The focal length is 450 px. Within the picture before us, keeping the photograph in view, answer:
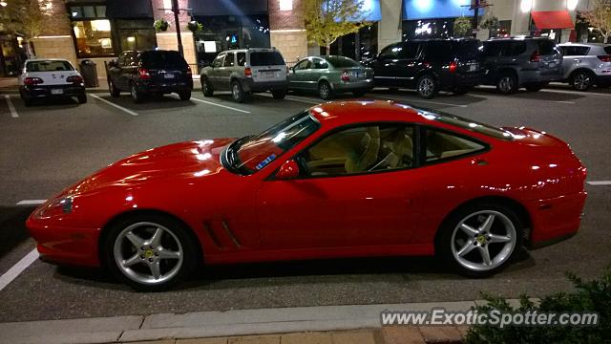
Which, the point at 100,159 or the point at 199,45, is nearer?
the point at 100,159

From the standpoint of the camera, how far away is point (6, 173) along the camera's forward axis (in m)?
7.34

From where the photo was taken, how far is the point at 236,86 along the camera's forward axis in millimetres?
15062

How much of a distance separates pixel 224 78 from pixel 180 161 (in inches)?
474

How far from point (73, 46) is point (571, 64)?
906 inches

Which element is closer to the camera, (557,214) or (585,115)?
(557,214)

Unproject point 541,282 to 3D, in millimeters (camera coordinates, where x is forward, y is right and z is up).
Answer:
(3674, 1915, -894)

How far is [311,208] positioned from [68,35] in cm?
2452

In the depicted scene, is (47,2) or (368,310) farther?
(47,2)

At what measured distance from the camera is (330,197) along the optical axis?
11.4 ft

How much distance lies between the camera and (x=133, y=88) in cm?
1506

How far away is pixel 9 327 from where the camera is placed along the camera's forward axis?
3.20m

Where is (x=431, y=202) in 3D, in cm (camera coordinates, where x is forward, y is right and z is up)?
(353, 98, -23)

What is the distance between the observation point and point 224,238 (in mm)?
3547

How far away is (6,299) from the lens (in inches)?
143

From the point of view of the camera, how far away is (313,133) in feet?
12.0

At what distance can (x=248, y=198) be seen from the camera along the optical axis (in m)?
3.45

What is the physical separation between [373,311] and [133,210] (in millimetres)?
1935

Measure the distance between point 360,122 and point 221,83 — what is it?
12786mm

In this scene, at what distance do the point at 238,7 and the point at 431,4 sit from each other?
11892 mm

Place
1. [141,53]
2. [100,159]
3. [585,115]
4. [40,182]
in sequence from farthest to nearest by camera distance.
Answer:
[141,53] → [585,115] → [100,159] → [40,182]

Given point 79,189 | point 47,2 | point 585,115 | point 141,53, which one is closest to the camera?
point 79,189

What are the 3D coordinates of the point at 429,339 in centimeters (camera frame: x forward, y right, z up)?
(261, 71, -96)
